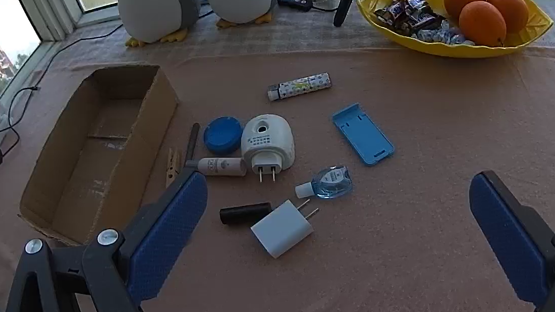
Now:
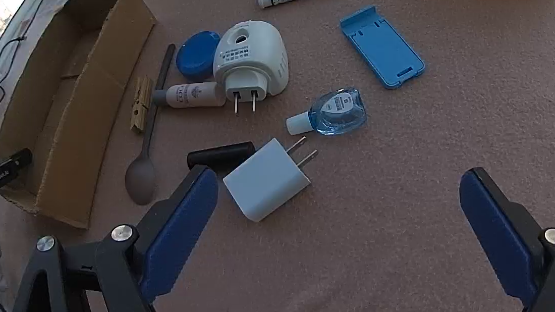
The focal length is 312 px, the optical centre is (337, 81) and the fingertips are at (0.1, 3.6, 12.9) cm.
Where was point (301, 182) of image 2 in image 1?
[307, 230]
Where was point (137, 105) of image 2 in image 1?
[171, 170]
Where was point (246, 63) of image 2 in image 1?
[269, 148]
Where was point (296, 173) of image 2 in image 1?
[304, 223]
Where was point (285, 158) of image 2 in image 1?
[296, 213]
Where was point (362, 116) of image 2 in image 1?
[349, 185]
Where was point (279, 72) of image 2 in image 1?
[290, 153]
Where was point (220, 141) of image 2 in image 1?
[244, 201]
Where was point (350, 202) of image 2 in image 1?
[341, 243]
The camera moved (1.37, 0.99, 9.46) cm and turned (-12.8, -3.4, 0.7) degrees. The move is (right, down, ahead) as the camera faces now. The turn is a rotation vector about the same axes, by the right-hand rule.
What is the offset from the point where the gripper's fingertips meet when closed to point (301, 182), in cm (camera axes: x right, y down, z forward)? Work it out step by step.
In image 1: (307, 230)
Lens distortion: too large to triangulate
Estimated depth: about 18.6 cm
Right of the camera: about -2.3 cm
Down from the camera: about 6.3 cm
From the fingertips = (right, down, depth) - fingertips = (-2.3, 6.3, 18.6) - (0.1, 3.6, 12.9) = (-2.4, 2.7, 5.7) cm
Between the fingers? no
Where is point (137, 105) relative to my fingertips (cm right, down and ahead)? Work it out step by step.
In image 1: (171, 170)
Lens distortion: too large to triangulate
Estimated depth: about 24.6 cm
Right of the camera: about -18.5 cm
Down from the camera: about 2.2 cm
From the fingertips = (right, down, depth) - fingertips = (-18.5, 2.2, 24.6) - (0.1, 3.6, 12.9) = (-18.6, -1.4, 11.7) cm
Between the fingers? no
